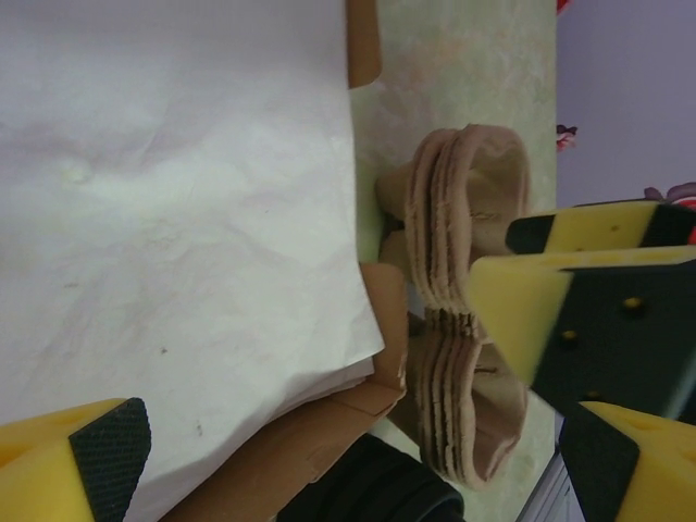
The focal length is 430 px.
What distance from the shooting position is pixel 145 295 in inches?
5.36

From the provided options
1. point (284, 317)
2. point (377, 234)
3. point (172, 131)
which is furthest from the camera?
point (377, 234)

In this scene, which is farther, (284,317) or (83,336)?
(284,317)

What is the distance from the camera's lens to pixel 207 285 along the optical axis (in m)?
0.152

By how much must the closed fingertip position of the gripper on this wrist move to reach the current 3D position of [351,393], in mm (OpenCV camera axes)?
(1, 35, 113)

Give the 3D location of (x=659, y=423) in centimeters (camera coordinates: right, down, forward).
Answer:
(5.6, 2.9, 7.6)

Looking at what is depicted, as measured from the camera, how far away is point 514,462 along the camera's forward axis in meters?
0.499

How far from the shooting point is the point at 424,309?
0.255 meters

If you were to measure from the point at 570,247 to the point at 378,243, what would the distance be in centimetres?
11.1

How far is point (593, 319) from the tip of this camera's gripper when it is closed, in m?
0.064

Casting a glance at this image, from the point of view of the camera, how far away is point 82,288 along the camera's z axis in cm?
12.3

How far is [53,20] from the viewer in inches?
4.53

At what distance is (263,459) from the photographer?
17.1 cm

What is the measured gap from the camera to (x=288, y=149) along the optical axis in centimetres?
17.2

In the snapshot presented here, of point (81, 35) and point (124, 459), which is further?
point (81, 35)

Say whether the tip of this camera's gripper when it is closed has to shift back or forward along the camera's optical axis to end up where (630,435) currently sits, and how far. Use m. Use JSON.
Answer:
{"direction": "back", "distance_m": 0.023}

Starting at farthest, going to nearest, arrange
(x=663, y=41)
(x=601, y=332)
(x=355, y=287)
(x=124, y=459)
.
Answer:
(x=663, y=41) → (x=355, y=287) → (x=601, y=332) → (x=124, y=459)

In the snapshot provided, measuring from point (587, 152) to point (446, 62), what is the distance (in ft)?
1.149

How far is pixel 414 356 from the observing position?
0.251 metres

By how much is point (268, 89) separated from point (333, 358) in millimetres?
120

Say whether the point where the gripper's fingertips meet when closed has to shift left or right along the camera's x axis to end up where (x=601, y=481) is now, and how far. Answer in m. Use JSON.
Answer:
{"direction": "right", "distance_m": 0.046}

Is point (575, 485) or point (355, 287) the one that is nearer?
point (575, 485)

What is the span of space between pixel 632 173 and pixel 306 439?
55.5 cm

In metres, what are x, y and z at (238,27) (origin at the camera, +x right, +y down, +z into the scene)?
(-0.040, -0.085, 0.155)

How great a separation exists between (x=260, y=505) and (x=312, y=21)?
18.6cm

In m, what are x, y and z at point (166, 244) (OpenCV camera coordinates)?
(-0.060, -0.005, 0.140)

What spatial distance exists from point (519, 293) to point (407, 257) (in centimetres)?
12.0
